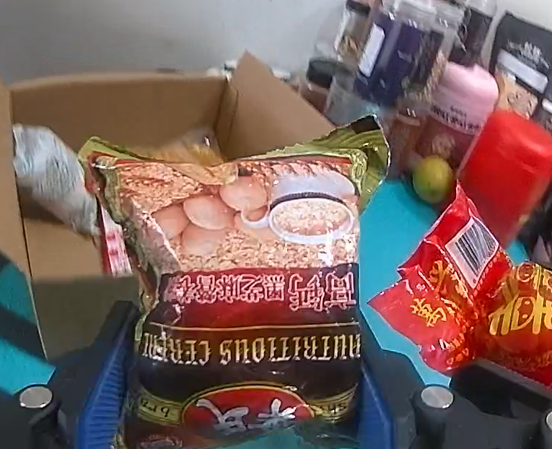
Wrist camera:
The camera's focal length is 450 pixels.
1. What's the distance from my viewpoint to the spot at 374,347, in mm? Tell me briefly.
Estimated at 100 mm.
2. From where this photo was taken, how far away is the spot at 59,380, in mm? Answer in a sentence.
The depth is 78 mm.
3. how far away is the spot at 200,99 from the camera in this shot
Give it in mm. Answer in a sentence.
The spot at 200,99 sits about 462 mm away.
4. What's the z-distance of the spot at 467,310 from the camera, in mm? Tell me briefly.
Close to 155 mm.
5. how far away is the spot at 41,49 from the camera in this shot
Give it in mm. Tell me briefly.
Close to 680 mm.
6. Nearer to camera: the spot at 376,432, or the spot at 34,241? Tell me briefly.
the spot at 376,432
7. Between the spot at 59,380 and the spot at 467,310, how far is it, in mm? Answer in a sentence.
They're about 139 mm apart.
